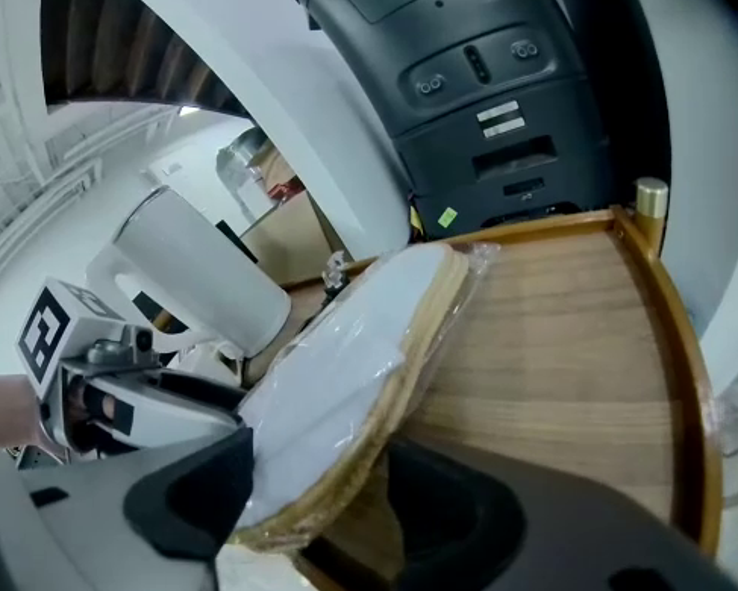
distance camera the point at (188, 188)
About 241.4 cm.

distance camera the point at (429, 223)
About 72.6 cm.

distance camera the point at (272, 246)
About 80.2 cm.

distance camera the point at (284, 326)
About 32.5 cm.

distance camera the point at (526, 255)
About 18.2 cm.

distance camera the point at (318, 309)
About 29.7 cm.

